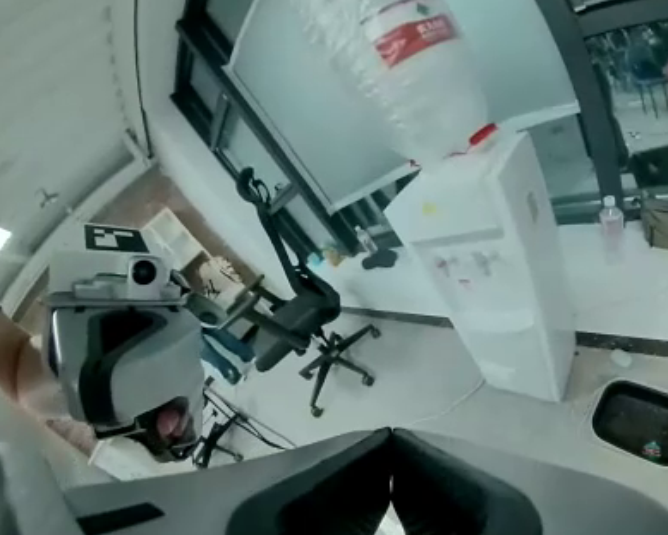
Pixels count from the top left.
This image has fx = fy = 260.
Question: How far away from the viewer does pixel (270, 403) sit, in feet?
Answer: 6.0ft

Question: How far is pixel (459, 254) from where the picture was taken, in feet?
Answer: 1.7ft

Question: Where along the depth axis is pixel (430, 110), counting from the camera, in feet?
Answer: 1.4ft

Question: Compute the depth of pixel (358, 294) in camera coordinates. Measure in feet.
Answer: 5.9ft

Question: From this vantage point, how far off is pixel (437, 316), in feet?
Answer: 4.3ft

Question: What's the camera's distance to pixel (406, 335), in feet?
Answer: 4.8ft

